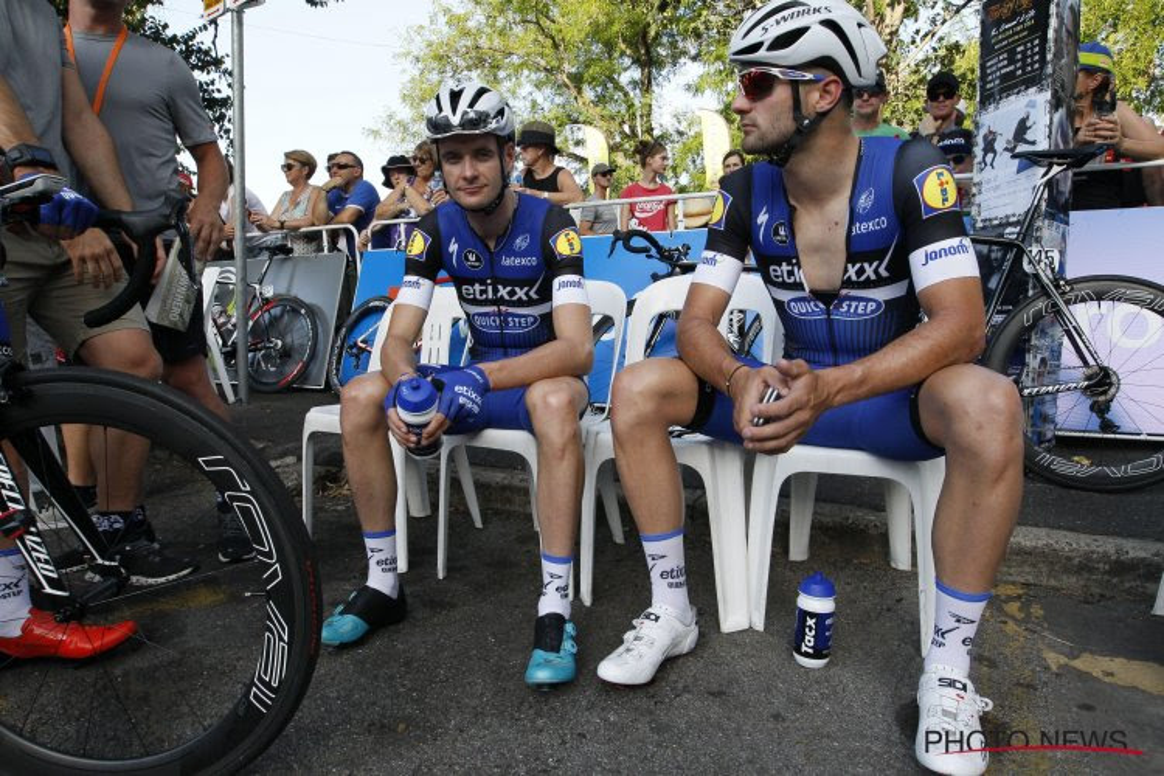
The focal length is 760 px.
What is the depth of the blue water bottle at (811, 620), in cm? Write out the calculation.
Edge pixels: (818, 572), (811, 668)
True size ≈ 26.9 cm
Size in pixels = √((818 - 811)² + (668 - 572)²) = 96 px
Distance from the camera = focal length · true size / size in pixels = 760 · 26.9 / 96 = 213.0 cm
